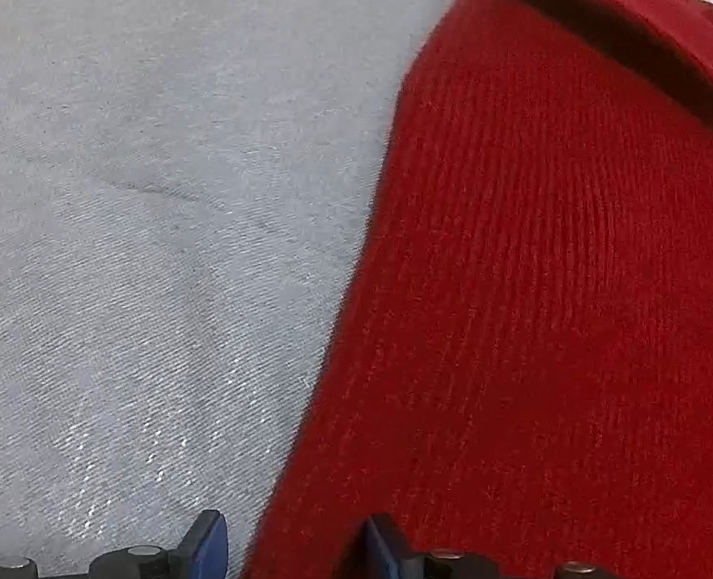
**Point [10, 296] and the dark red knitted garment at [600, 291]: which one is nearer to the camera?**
point [10, 296]

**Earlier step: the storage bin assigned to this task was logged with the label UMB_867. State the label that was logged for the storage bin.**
The storage bin was logged with the label UMB_867.

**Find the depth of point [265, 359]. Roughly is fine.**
19 cm

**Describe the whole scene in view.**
A red ribbed knit fabric, possibly a garment, covers the right side of the view, with a fold near the top right corner. It lies on a light grey, slightly shiny cloth surface. Dark gripper fingers show along the bottom edge.

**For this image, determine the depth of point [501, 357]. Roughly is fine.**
21 cm

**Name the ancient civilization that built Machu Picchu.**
Machu Picchu was built by the Inca civilization.

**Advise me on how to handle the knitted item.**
Grip it gently by a folded edge and lift slowly so the knit does not snag or stretch.

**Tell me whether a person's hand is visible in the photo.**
No, none is visible.

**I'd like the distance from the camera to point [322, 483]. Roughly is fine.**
16 cm

